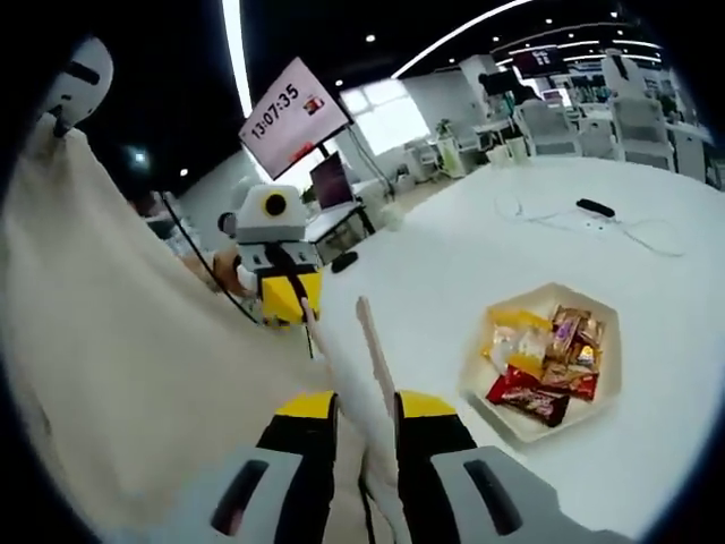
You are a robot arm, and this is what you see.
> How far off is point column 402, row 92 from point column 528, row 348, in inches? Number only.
222.8
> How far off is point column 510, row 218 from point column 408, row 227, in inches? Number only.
14.0
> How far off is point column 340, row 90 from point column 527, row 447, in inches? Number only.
215.4
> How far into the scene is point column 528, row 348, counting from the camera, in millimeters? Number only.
209
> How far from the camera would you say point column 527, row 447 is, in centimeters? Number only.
15.8
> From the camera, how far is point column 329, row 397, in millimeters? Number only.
99
